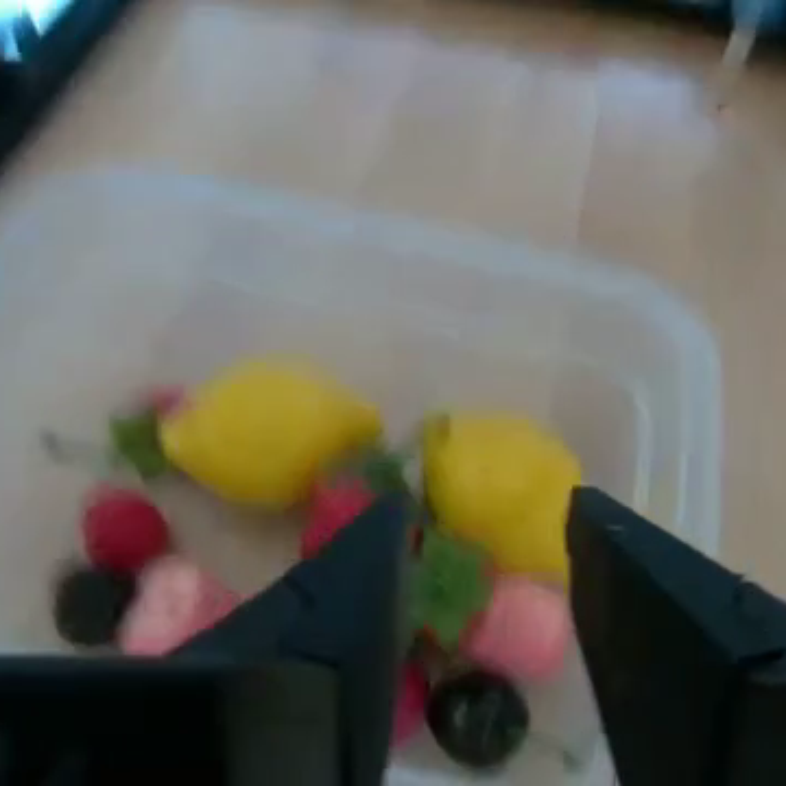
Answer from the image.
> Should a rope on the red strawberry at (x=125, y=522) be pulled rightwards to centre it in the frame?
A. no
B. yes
B. yes
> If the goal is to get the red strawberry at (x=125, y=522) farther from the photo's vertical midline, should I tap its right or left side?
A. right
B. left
A. right
